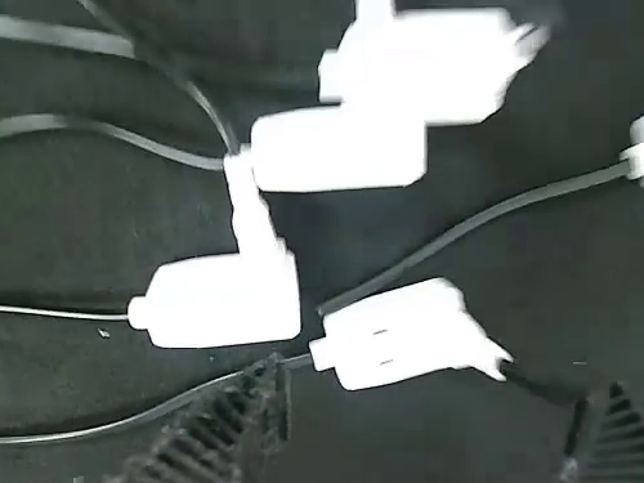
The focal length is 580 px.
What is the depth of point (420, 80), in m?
0.178
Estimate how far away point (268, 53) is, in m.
0.186
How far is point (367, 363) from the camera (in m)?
0.210
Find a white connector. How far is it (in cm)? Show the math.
Position in the image: (399, 334)
Edge pixels: (321, 339), (481, 328)
Apparent span = √((481 - 321)² + (339 - 328)²) = 160 px
Actual span ≈ 5.9 cm
Distance = focal length × actual span / apparent span = 580 × 5.9 / 160 = 21.4 cm
